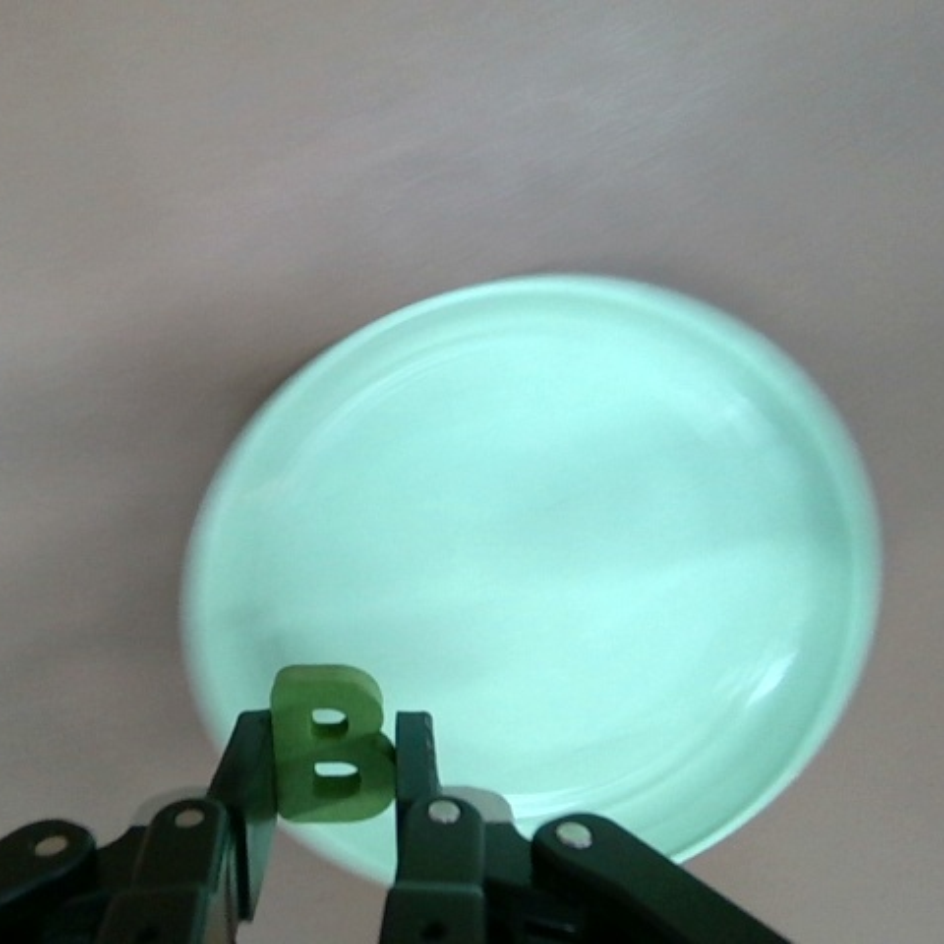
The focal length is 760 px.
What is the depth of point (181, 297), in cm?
22.1
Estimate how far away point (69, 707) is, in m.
0.257
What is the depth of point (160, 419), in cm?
23.1
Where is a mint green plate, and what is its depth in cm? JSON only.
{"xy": [565, 506], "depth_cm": 23.5}
